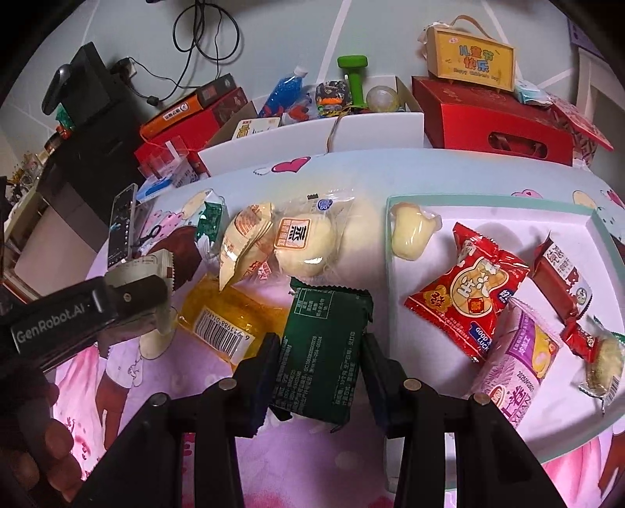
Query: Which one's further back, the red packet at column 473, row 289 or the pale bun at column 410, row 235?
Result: The pale bun.
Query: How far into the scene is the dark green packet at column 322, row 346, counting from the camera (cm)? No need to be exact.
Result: 11 centimetres.
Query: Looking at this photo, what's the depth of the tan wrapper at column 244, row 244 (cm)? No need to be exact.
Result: 17 centimetres.
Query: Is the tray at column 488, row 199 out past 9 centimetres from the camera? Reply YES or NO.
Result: YES.
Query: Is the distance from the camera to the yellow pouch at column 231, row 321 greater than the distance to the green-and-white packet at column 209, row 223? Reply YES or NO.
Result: NO.
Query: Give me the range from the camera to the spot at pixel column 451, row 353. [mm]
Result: 148 millimetres.
